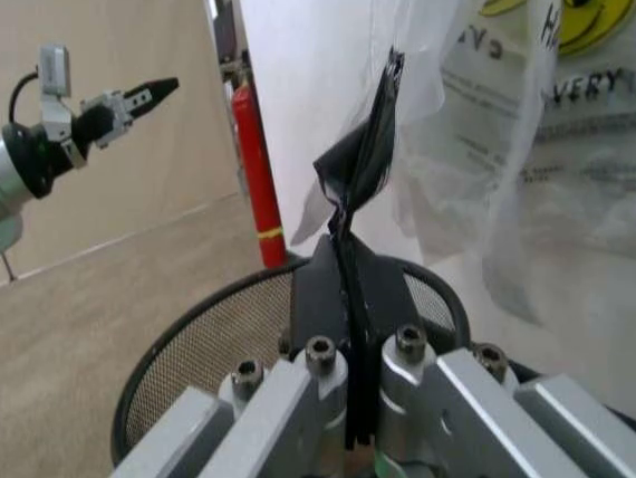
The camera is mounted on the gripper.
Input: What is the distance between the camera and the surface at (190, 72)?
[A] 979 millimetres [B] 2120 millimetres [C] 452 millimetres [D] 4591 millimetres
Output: [B] 2120 millimetres
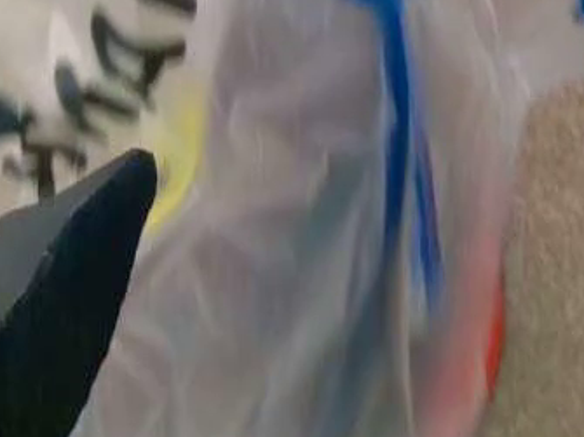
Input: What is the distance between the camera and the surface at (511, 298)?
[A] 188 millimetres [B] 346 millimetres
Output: [B] 346 millimetres
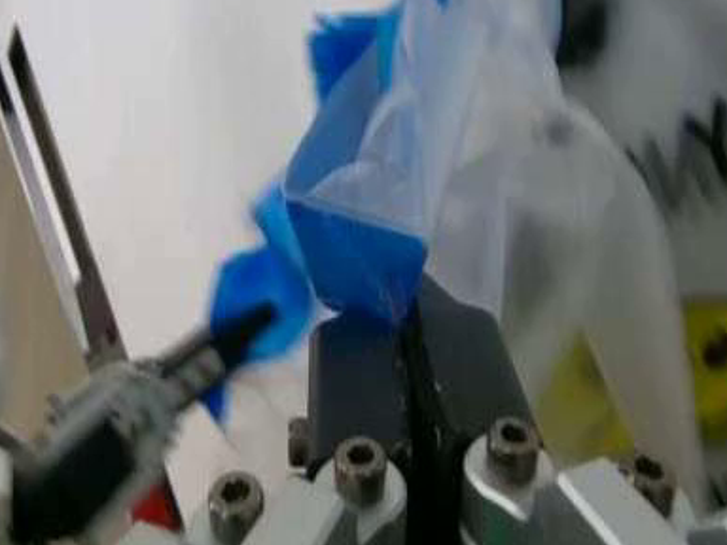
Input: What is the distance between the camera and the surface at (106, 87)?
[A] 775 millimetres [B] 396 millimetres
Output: [A] 775 millimetres
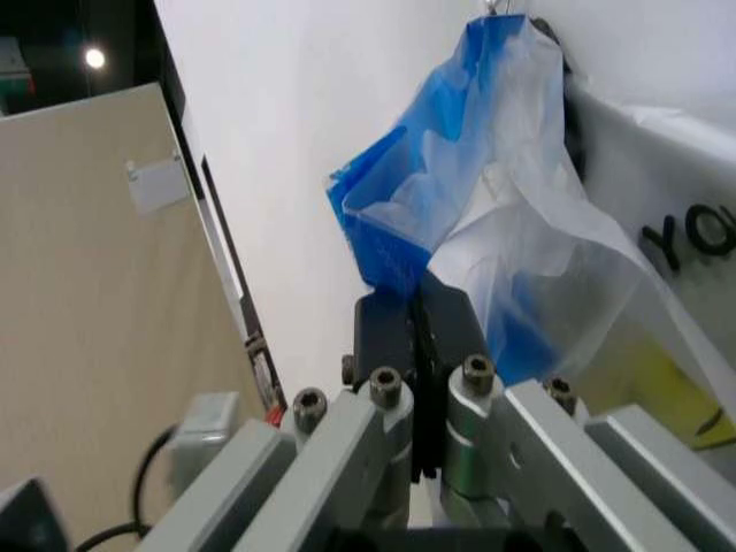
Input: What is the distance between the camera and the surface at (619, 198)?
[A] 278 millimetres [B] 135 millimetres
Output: [A] 278 millimetres
